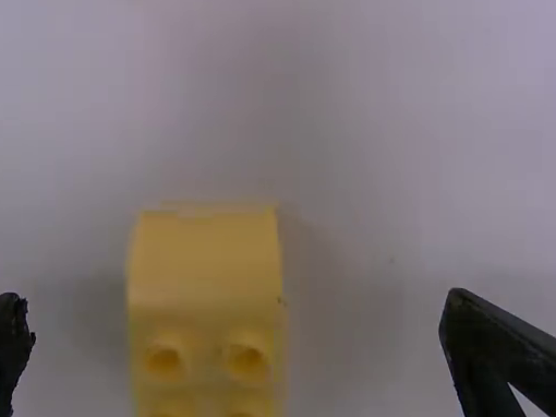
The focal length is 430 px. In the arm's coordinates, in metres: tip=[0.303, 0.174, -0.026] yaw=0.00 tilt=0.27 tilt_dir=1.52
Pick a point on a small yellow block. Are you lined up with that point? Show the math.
Small yellow block: at (206, 270)
Going straight down, the gripper lands at: (234, 317)
Error right in the picture ≈ -0.005 m
Error up in the picture ≈ 0.016 m
Picture right, in the arm's axes = (cos(yaw), sin(yaw)) = (cos(0.00), sin(0.00)) = (1.000, 0.000)
Picture up, in the arm's axes = (-sin(yaw), cos(yaw)) = (0.000, 1.000)
Move = error right * picture right + error up * picture up = -0.005 * (1.000, 0.000) + 0.016 * (0.000, 1.000) = (-0.005, 0.016) m
Target = tip + move = (0.303, 0.174) + (-0.005, 0.016) = (0.298, 0.190) m
Distance to move = sqrt((-0.005)^2 + 0.016^2) = 0.017 m
Lined up (within 0.02 m)? 0.017 < 0.02, so yes
